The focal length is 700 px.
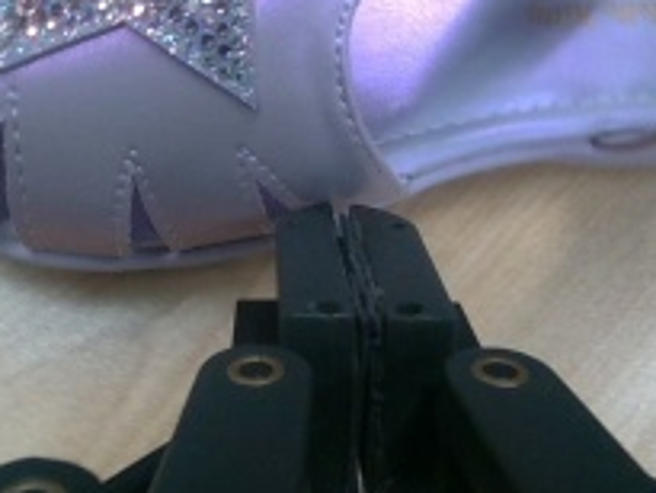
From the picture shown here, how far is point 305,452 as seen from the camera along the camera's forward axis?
6.4 centimetres

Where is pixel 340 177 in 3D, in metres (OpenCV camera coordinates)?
(0.002, -0.010, 0.099)

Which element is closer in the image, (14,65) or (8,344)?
(14,65)

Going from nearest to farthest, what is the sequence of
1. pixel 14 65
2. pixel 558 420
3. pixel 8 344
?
pixel 558 420, pixel 14 65, pixel 8 344

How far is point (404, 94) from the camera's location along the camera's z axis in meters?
0.11

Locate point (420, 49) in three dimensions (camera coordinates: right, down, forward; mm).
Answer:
(14, -30, 110)

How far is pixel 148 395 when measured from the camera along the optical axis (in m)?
0.12

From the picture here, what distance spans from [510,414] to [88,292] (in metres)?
0.08

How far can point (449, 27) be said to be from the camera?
0.360 ft

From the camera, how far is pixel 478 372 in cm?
7.7

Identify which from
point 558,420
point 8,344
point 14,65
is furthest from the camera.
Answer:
point 8,344

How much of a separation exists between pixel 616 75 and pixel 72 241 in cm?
9.2

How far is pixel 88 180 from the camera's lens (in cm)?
10.1

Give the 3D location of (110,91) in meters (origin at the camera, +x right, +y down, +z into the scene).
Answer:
(-0.031, -0.022, 0.099)

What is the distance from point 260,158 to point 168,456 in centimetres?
5.6

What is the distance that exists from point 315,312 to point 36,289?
2.41 inches

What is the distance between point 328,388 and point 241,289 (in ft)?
0.15

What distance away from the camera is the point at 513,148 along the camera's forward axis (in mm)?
107

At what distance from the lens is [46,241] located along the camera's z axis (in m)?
0.11

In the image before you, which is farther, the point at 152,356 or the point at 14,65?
the point at 152,356

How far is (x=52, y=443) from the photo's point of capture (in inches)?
4.46

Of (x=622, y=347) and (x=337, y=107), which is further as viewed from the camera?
(x=622, y=347)
